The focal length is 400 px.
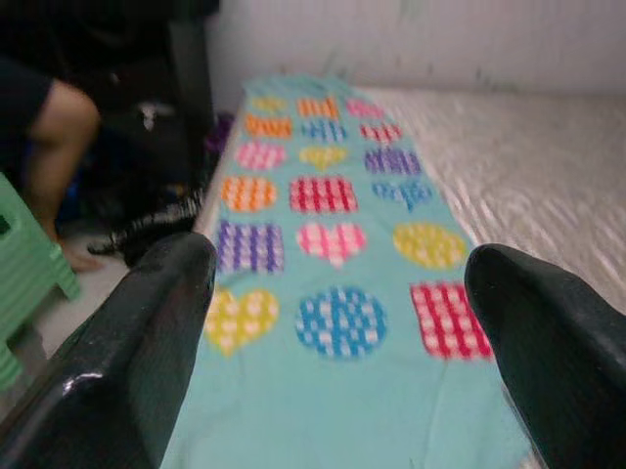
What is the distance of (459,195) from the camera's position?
858 mm

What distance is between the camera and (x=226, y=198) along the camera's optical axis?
0.781 m

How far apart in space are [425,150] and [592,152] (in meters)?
0.477

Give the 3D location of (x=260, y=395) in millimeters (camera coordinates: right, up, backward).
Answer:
(-65, -189, -466)

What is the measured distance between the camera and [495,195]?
2.843 feet

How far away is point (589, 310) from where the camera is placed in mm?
67

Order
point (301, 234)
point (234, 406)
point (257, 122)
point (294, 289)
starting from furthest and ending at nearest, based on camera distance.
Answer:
1. point (257, 122)
2. point (301, 234)
3. point (294, 289)
4. point (234, 406)

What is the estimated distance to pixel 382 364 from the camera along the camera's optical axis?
51.0 centimetres

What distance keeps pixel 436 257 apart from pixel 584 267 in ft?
0.849

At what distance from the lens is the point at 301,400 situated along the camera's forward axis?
46.6 centimetres

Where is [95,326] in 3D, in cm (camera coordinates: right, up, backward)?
(-3.4, -1.4, -6.2)

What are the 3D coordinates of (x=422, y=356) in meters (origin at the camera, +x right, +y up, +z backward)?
(0.140, -0.160, -0.523)

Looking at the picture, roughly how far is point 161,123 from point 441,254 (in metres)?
0.876

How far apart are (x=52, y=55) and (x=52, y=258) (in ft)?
1.675

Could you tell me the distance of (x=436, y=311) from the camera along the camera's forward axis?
58.6cm

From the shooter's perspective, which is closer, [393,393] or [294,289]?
[393,393]

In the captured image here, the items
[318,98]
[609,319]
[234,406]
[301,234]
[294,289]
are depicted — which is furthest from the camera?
[318,98]

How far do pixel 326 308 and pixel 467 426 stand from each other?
0.232 m

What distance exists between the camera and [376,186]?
0.861m

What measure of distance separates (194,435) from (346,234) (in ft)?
1.347

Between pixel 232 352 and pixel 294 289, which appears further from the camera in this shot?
pixel 294 289

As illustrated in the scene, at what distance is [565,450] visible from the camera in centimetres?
6.8
